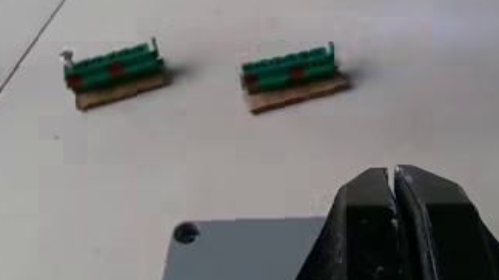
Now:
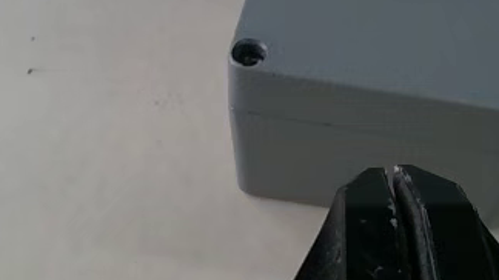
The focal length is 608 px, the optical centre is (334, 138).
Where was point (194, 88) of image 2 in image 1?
out of view
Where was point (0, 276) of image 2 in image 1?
out of view
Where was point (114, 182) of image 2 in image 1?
out of view
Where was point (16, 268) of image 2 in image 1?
out of view
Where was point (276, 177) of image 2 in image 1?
out of view
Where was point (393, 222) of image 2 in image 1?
on the gripper
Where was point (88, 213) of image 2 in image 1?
out of view
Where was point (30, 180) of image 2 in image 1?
out of view
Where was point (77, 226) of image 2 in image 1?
out of view
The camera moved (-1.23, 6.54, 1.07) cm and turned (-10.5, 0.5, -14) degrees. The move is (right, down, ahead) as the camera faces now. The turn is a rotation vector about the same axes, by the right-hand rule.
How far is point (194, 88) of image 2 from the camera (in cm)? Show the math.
Match in image 1: out of view, so can't triangulate
Depth by eye: about 20.1 cm
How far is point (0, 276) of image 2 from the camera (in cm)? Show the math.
Match in image 1: out of view, so can't triangulate
Depth by eye: about 16.1 cm
